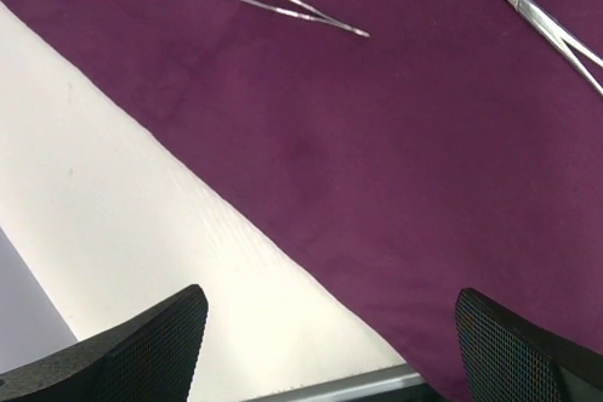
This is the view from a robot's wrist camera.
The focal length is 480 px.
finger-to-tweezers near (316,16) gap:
16 cm.
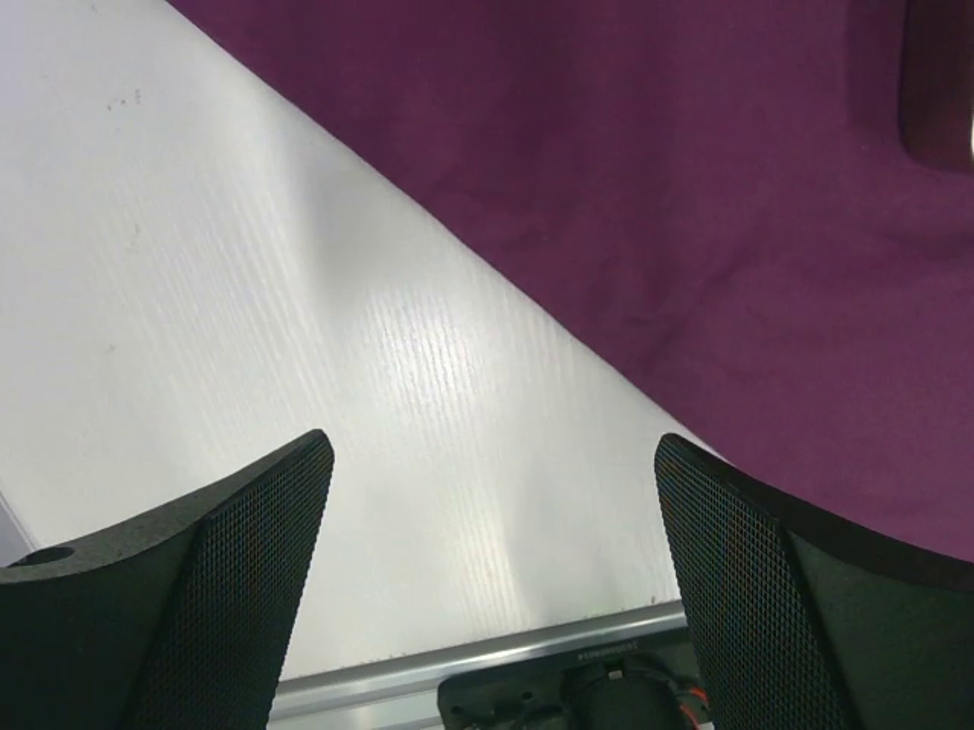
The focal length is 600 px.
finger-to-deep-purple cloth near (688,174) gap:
15 cm.
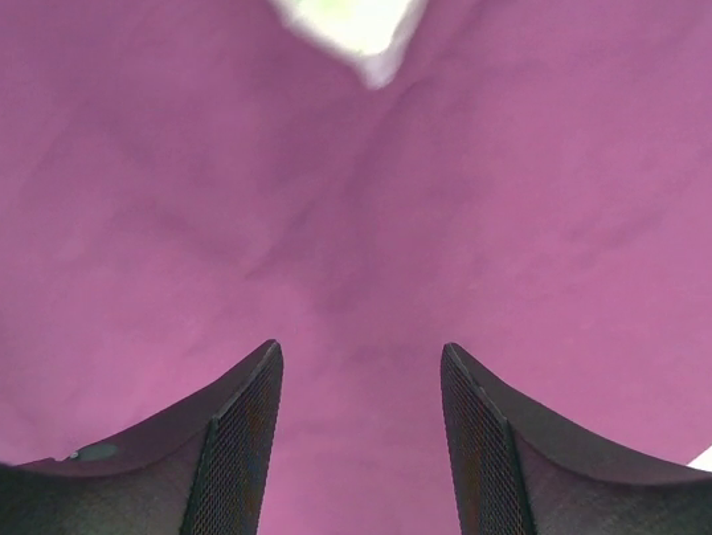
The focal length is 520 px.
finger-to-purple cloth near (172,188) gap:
16 cm.
